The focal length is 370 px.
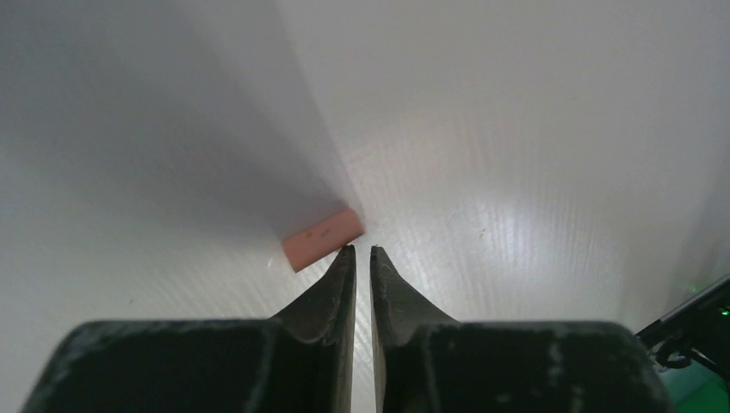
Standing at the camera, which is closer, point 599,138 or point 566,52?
point 566,52

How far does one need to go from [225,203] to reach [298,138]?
0.033 m

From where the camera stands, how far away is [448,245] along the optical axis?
179mm

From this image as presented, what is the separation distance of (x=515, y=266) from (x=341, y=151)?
0.444 feet

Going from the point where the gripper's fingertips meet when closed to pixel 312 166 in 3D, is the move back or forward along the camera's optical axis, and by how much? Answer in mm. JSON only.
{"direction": "back", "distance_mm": 20}

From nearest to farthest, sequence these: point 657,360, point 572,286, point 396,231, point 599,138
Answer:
point 396,231 → point 599,138 → point 572,286 → point 657,360

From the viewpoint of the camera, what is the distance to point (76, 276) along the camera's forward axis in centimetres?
11.5

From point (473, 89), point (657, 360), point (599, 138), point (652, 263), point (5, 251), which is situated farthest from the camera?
point (657, 360)

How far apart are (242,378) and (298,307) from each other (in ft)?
0.181

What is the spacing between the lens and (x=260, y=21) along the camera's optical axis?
100 millimetres

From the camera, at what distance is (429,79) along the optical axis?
0.426 feet

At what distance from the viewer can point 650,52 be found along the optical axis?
0.550 feet

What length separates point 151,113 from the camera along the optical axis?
0.101 m

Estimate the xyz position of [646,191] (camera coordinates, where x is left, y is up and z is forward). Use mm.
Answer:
(-175, 10, 229)

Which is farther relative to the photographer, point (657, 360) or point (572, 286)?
point (657, 360)

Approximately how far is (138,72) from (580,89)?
16.8 centimetres

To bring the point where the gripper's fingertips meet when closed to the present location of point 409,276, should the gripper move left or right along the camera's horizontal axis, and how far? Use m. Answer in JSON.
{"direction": "right", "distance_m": 0.022}

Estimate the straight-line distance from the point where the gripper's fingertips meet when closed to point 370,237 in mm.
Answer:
9

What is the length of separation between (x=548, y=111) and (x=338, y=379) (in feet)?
0.478

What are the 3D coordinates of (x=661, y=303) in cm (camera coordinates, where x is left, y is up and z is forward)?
(-27.9, -9.0, 34.7)

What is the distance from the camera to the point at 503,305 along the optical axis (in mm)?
229

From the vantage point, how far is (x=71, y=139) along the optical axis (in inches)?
3.81

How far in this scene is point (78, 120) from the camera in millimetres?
95

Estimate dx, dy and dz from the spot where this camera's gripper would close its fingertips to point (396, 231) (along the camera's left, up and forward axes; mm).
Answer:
(-14, 7, 11)

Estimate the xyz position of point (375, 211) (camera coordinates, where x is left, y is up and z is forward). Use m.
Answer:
(-0.004, -0.001, 0.150)

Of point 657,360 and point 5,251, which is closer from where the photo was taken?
point 5,251

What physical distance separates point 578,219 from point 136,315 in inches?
8.82
